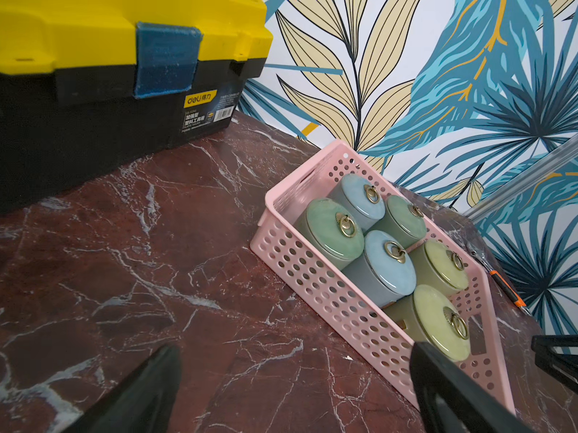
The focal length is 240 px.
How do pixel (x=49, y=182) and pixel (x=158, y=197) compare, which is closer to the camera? pixel (x=49, y=182)
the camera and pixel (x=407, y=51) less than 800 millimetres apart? yes
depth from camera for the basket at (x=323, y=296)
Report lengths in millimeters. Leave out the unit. 278
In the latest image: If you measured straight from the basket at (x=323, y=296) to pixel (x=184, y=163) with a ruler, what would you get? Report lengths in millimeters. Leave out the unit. 249
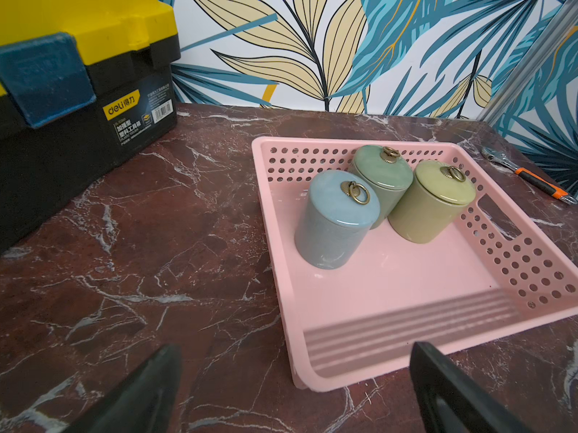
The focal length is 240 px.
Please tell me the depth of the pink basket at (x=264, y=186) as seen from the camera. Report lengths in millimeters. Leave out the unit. 255
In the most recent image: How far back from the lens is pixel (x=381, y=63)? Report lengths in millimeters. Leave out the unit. 544
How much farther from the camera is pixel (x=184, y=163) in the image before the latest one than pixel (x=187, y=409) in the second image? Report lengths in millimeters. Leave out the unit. 137
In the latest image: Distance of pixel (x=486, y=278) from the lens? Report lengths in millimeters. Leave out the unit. 340
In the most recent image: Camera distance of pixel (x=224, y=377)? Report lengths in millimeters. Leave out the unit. 220
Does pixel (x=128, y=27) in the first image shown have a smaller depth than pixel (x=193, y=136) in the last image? yes
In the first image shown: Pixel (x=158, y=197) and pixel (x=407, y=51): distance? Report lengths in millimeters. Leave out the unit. 507
